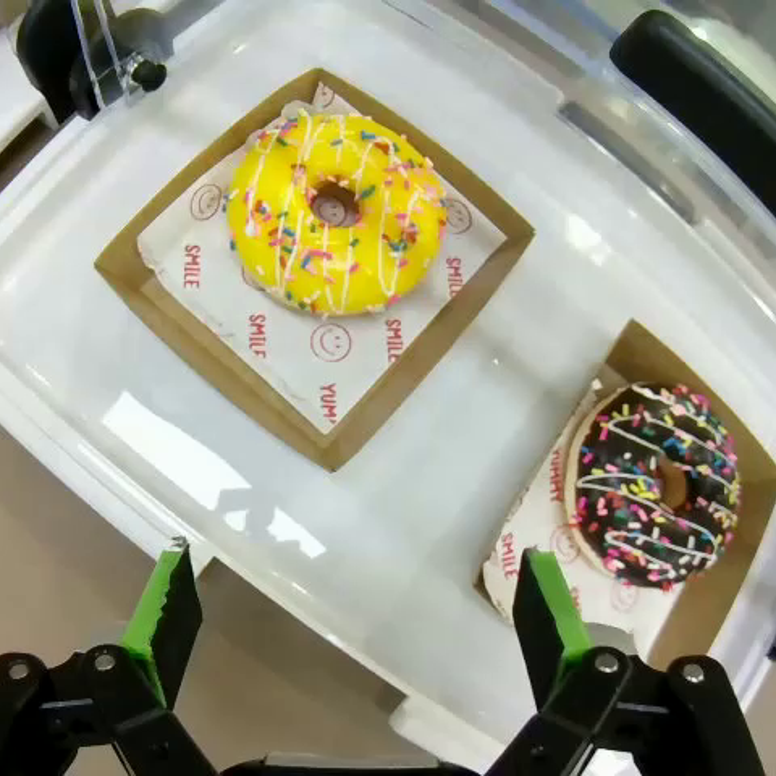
**Question:** Could you say which is larger in real life, the yellow donut near (325, 267) or the cardboard tray near (120, 262)? Format: JSON
**Answer:** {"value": "cardboard tray"}

**Question:** Which way, up or down in the image, would the yellow donut near (325, 267) have to slide to end up at the sprinkled donut near (652, 484)? Format: JSON
**Answer:** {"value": "down"}

**Question:** Which direction, right or left, would a robot push the sprinkled donut near (652, 484) to get it to the cardboard tray near (120, 262)? Format: JSON
**Answer:** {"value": "left"}

